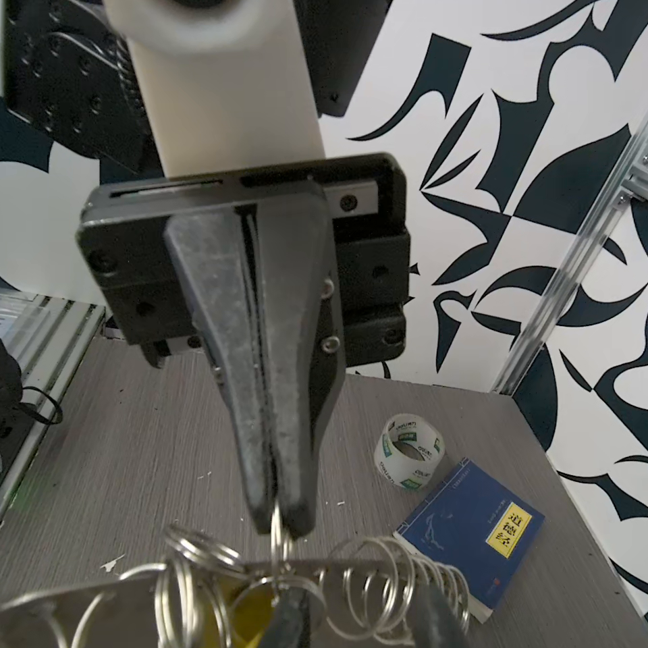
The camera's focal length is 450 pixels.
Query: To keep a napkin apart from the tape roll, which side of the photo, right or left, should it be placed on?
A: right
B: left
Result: B
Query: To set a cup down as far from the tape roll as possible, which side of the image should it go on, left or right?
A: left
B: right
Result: A
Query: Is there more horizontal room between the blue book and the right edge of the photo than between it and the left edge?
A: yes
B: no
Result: B
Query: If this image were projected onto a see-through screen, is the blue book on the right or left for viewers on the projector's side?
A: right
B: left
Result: A
